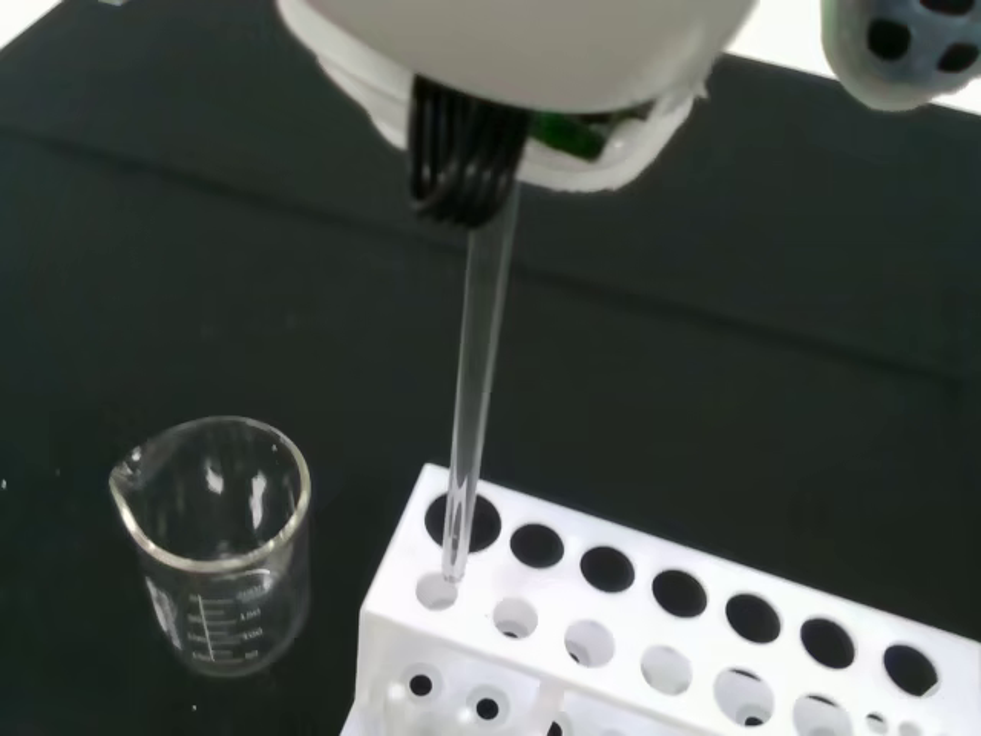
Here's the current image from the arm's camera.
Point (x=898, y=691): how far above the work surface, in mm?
86
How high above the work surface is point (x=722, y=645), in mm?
88
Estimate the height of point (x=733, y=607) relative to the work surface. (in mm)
80
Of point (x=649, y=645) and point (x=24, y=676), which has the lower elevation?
point (x=24, y=676)
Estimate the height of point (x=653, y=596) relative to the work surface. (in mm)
87
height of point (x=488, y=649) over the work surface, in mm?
88
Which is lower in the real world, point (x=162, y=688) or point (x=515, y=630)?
point (x=162, y=688)
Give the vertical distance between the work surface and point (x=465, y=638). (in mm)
89
